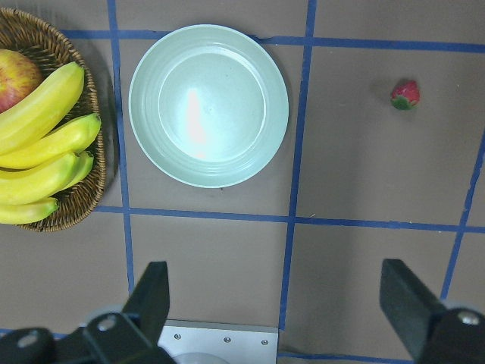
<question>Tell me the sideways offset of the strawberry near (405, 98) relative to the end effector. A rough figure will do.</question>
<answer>17 cm right or so.</answer>
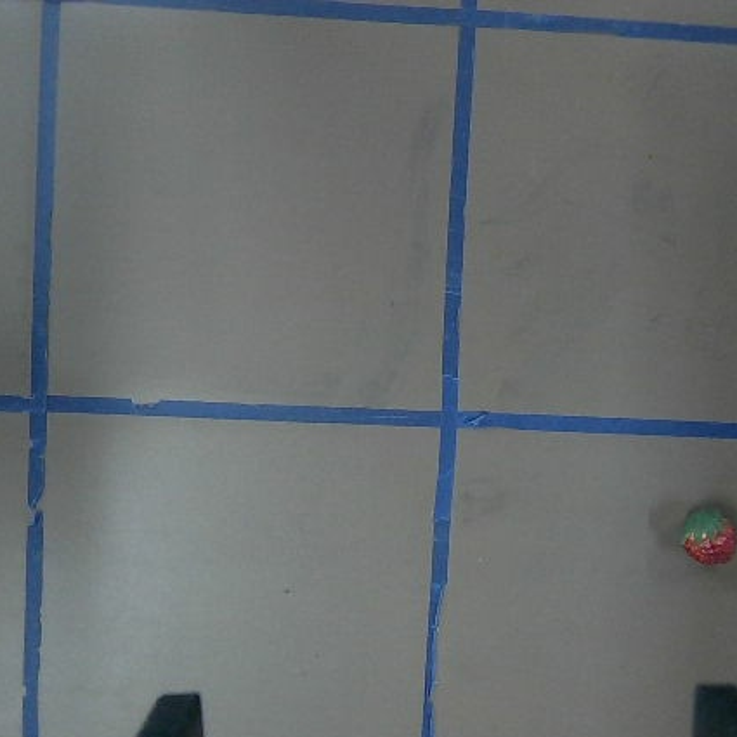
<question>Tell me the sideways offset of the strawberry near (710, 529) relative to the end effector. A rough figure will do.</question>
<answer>18 cm right or so.</answer>
